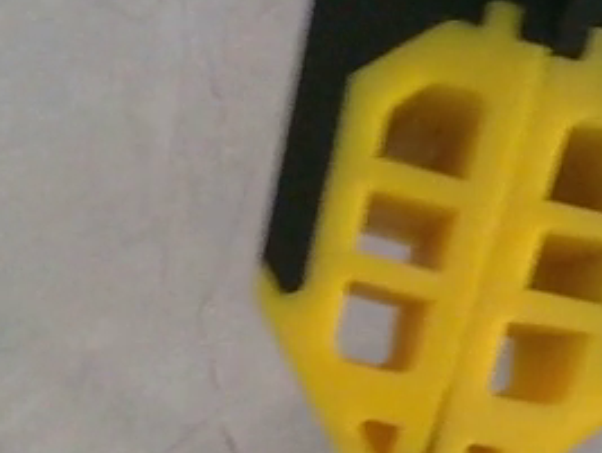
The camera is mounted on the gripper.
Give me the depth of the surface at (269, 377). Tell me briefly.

11.1 inches, roughly.

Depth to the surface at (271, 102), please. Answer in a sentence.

Its depth is about 13.5 inches.

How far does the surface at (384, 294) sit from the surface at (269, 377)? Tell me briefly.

Around 7.3 inches.

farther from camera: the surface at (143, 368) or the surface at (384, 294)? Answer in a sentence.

The surface at (143, 368) is further.

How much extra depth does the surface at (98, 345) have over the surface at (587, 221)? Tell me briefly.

Roughly 7.4 inches.

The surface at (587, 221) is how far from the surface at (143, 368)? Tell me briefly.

Roughly 8.1 inches in a straight line.

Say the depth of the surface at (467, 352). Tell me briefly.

About 4.0 inches.

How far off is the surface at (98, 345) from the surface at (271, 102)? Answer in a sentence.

I get 4.5 inches.

